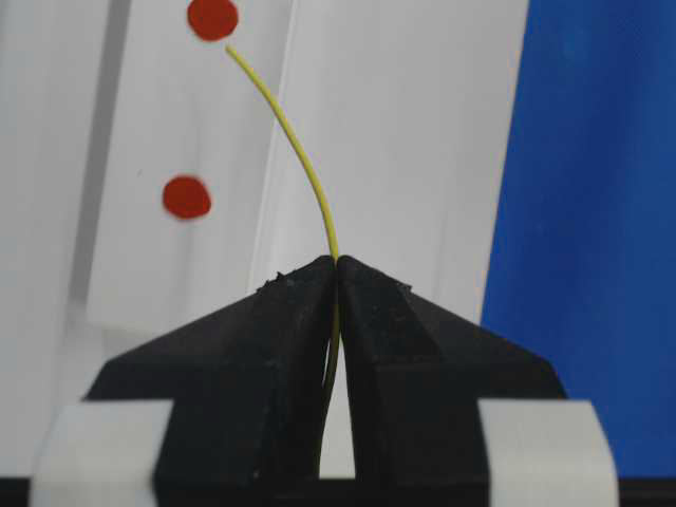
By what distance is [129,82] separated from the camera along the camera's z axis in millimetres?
225

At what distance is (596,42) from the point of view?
255mm

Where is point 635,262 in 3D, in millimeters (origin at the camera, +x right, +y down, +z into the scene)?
(120, 5, 259)

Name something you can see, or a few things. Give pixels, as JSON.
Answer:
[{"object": "thin yellow solder", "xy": [301, 157]}]

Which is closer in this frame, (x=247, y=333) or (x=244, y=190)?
(x=247, y=333)

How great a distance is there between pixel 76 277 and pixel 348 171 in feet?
0.349

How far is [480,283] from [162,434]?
203 millimetres

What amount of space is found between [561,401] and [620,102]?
21.7cm

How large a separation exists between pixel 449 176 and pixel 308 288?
14.1 cm

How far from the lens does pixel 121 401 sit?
70mm

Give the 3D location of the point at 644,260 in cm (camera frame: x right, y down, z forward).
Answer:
(12.3, 0.4, 25.9)

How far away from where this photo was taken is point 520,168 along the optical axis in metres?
0.256

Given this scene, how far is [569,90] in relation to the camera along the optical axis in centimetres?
25.6

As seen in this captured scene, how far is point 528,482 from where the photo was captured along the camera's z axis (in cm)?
6.3

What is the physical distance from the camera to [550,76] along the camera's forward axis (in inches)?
10.04

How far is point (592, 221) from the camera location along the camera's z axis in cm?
25.8

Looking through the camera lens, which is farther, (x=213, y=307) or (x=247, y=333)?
(x=213, y=307)

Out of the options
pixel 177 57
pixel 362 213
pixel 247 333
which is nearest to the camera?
pixel 247 333
